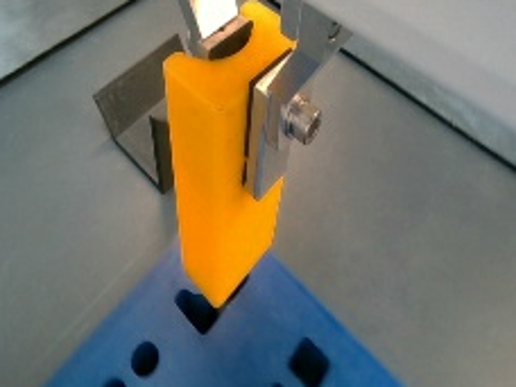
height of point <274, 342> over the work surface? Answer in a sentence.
Point <274, 342> is 4.9 cm above the work surface.

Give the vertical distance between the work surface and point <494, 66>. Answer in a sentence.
Measured up from the work surface, point <494, 66> is at 24.7 cm.

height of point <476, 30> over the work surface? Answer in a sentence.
Point <476, 30> is 24.9 cm above the work surface.

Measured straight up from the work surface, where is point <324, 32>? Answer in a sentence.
Point <324, 32> is 22.6 cm above the work surface.

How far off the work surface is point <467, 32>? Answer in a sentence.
Point <467, 32> is 24.9 cm above the work surface.

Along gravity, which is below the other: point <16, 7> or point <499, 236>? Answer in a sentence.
Of point <16, 7> and point <499, 236>, point <499, 236> is lower.

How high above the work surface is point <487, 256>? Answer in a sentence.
Point <487, 256> is 0.0 cm above the work surface.

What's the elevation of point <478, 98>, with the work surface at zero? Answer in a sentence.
Point <478, 98> is 24.3 cm above the work surface.

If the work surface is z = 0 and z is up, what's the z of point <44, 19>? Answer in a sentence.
Point <44, 19> is 2.6 cm above the work surface.

